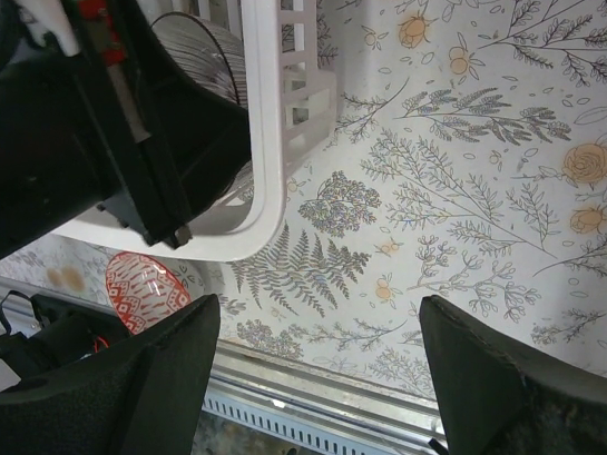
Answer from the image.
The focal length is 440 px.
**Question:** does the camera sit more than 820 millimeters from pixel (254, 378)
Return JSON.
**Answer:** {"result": false}

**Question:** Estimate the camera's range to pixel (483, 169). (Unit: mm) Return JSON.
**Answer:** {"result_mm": 305}

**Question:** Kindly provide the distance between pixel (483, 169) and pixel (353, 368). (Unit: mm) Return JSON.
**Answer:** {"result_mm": 239}

